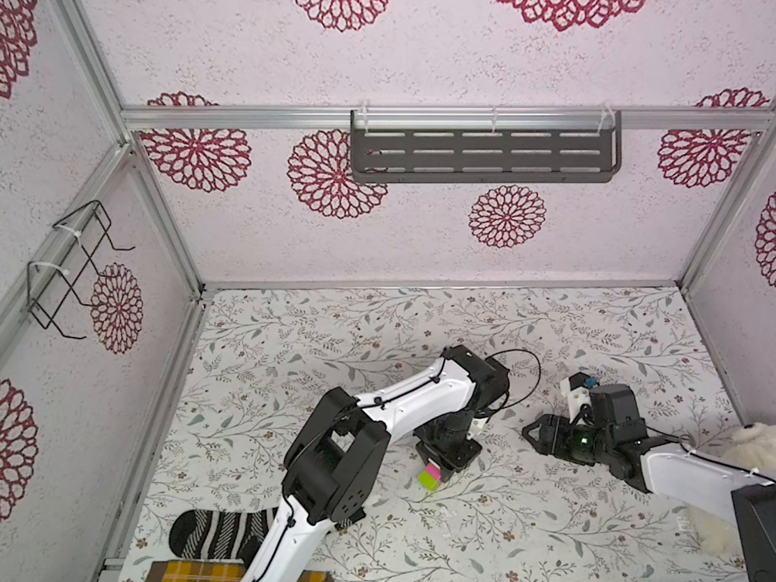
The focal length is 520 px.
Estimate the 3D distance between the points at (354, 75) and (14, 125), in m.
0.511
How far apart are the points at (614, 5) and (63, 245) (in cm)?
92.8
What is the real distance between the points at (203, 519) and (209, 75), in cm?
76.3
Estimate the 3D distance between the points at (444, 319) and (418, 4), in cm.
60.8
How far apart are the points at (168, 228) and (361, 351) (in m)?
0.495
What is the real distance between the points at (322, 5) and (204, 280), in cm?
69.6
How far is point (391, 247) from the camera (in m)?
1.201
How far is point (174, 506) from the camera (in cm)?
90.2
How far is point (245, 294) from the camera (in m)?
1.230
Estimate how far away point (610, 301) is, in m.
1.210
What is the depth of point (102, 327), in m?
0.929
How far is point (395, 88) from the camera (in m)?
0.924
